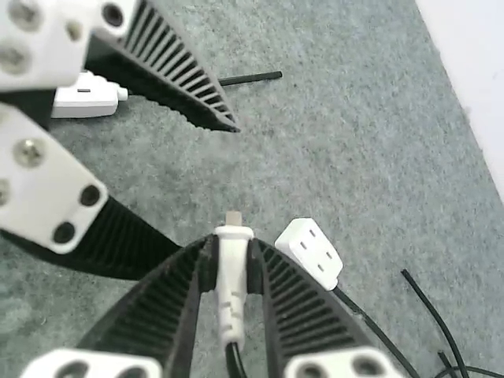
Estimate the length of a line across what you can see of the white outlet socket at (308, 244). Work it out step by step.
Physical span ≈ 5.1 cm
Opposite edges: (287, 227), (340, 271)
Span in pixels = √((340 - 287)² + (271 - 227)²) = 69 px
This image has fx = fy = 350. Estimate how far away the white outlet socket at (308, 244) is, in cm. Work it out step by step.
Distance from the camera = focal length · physical span / span in pixels = 350 · 5.1 / 69 = 25.9 cm
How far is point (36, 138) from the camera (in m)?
0.075
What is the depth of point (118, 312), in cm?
8.5
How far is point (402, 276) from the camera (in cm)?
31.2
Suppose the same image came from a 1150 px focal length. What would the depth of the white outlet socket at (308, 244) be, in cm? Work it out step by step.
Distance from the camera = focal length · physical span / span in pixels = 1150 · 5.1 / 69 = 85.0 cm
